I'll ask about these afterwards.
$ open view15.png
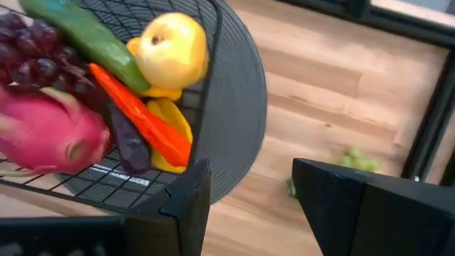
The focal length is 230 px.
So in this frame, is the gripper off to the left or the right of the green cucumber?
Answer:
right
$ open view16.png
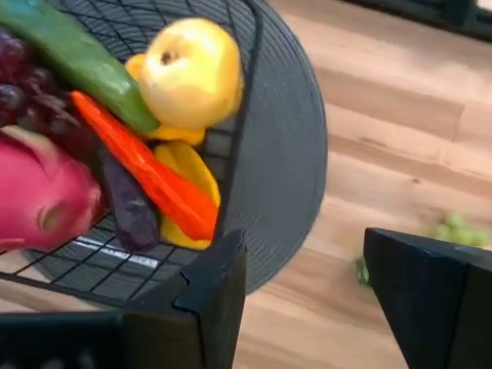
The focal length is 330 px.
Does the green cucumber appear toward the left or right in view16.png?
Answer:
left
